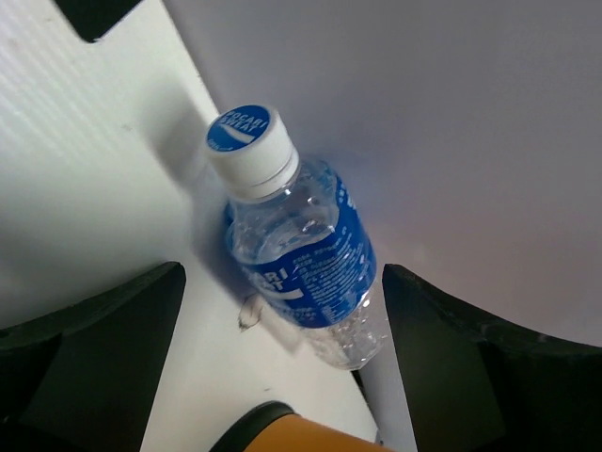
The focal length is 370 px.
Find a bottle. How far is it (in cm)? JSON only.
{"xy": [297, 240], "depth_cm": 14.8}
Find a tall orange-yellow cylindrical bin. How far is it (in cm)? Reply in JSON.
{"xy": [270, 427], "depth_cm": 22.3}
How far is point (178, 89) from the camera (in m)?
0.14
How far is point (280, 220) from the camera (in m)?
0.15
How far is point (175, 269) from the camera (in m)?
0.14
